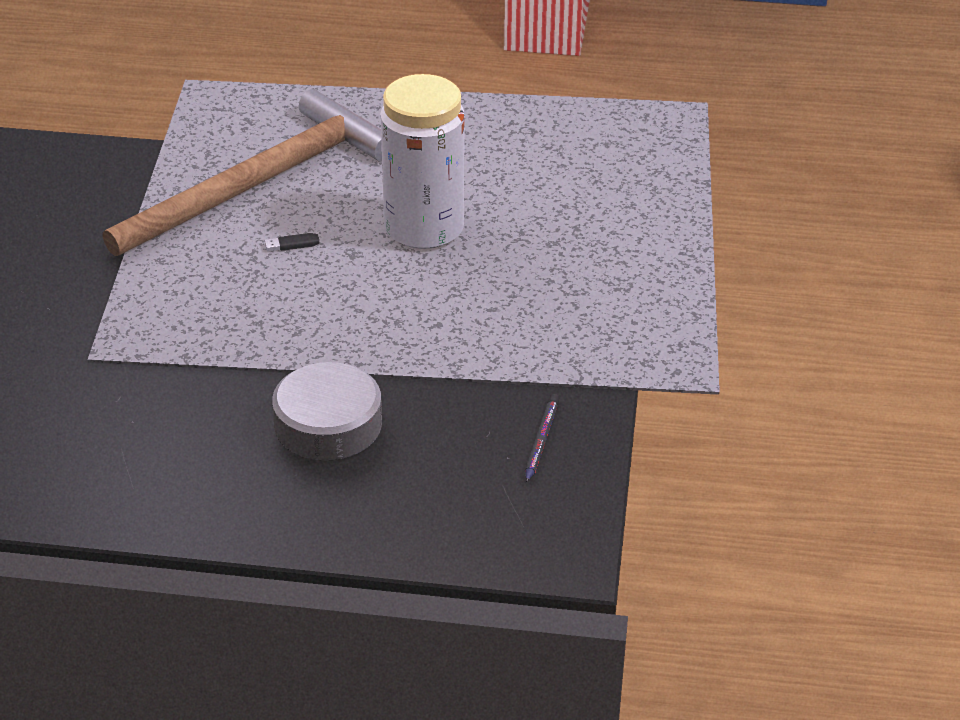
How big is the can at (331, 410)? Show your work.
Physical span ~ 8.3 cm
Edge pixels: (273, 414), (380, 407)
Span in pixels = sqrt((380 - 273)**2 + (414 - 407)**2) = 107 px
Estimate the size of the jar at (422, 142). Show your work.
Physical span ~ 15.2 cm
Edge pixels: (422, 74), (422, 248)
Span in pixels = 248 - 74 = 174 px
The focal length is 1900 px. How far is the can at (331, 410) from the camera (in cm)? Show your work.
Distance from the camera = focal length * physical span / span in pixels = 1900 * 8.3 / 107 = 147.4 cm
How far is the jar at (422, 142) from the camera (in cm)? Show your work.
Distance from the camera = focal length * physical span / span in pixels = 1900 * 15.2 / 174 = 166.0 cm
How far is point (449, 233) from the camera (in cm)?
167.4
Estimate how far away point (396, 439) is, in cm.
149.7
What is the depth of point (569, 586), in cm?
138.0
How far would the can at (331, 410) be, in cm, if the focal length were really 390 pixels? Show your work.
Distance from the camera = focal length * physical span / span in pixels = 390 * 8.3 / 107 = 30.3 cm
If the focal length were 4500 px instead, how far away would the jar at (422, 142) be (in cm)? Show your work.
Distance from the camera = focal length * physical span / span in pixels = 4500 * 15.2 / 174 = 393.1 cm
